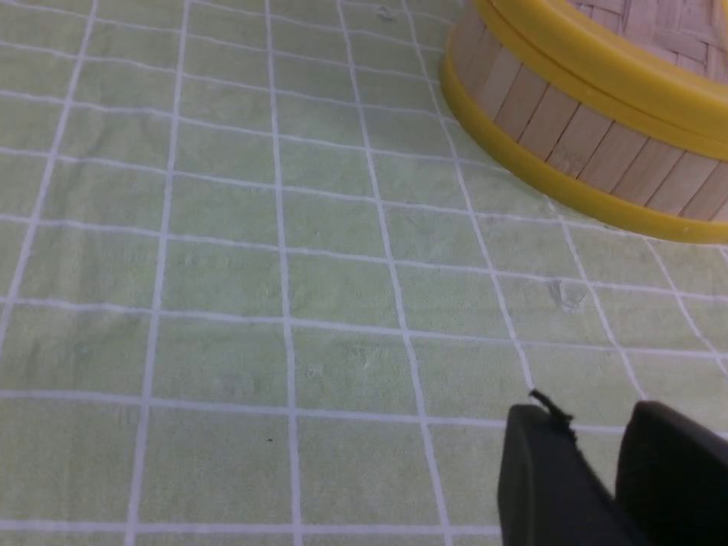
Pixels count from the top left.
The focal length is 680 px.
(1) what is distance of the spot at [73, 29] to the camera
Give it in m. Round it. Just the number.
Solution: 0.37
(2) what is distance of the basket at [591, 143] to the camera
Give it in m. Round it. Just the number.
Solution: 0.36
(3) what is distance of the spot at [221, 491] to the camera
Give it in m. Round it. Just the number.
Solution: 0.22
